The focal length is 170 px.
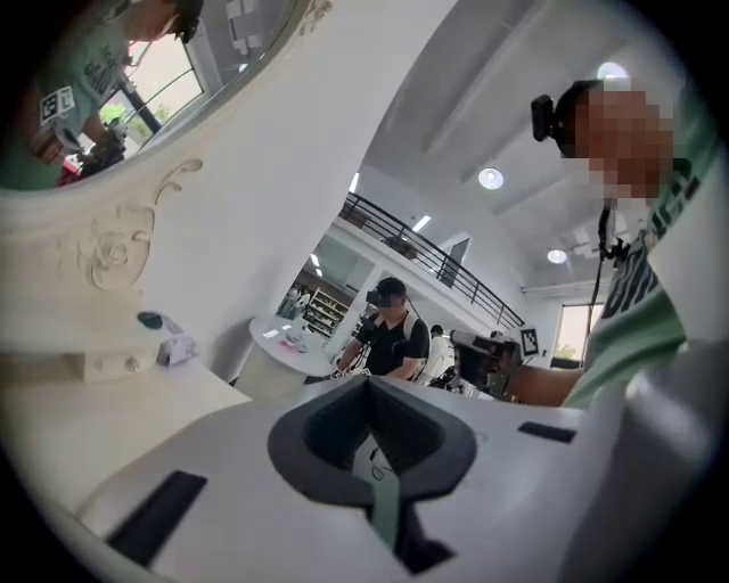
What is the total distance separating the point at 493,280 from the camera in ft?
17.320

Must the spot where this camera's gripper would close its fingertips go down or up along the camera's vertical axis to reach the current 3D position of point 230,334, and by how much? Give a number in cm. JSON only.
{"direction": "down", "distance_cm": 18.3}

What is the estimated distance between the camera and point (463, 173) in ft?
14.058

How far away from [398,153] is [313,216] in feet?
17.116

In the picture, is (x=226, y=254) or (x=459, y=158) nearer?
(x=226, y=254)

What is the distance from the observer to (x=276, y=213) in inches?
25.19

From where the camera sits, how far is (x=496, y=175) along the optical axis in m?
3.180

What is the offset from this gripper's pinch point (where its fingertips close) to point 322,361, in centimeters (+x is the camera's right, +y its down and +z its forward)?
(-26.8, 39.1, 92.3)

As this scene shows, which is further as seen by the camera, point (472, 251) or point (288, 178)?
point (472, 251)

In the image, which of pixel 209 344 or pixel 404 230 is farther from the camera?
pixel 404 230

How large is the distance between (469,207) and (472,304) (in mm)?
3309

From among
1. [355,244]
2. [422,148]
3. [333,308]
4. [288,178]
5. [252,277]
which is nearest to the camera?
[288,178]

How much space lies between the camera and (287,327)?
134.5 centimetres

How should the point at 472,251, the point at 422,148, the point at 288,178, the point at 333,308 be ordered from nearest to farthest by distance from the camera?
the point at 288,178 < the point at 422,148 < the point at 472,251 < the point at 333,308

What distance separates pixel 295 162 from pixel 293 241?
57.9 centimetres

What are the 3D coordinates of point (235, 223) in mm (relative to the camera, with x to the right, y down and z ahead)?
(-398, -212, 439)

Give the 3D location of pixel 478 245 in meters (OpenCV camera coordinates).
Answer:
(4.063, -1.644, 5.303)

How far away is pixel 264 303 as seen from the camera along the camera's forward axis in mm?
1138

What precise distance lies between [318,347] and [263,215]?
40.20 inches

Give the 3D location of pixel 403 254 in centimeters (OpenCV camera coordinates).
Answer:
(105.8, -99.2, 443.0)

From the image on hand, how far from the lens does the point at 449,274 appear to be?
14.696ft

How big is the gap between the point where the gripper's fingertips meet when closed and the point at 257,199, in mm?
628

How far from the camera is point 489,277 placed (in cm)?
527.1

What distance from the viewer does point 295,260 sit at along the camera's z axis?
1323 mm

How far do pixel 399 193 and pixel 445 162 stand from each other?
1.796 m

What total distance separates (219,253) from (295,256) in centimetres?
83.7

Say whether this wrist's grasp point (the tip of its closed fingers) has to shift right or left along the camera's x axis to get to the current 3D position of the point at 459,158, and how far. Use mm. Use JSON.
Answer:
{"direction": "right", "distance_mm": 2859}
